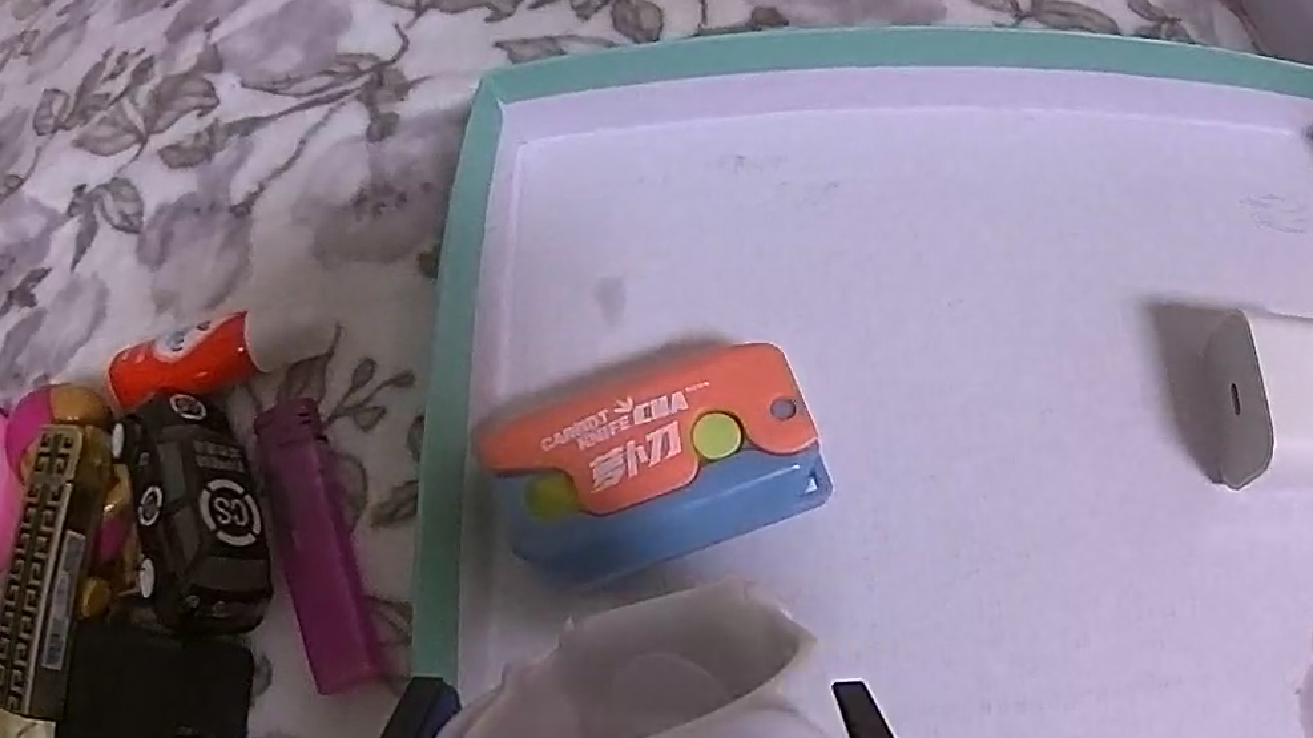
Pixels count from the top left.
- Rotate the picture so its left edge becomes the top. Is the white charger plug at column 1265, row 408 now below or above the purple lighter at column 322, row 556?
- Below
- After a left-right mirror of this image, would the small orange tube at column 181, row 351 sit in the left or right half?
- Right
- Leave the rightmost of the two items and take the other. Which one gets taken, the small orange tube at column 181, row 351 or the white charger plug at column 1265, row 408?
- The small orange tube
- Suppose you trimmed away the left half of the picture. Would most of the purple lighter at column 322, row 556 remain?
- No
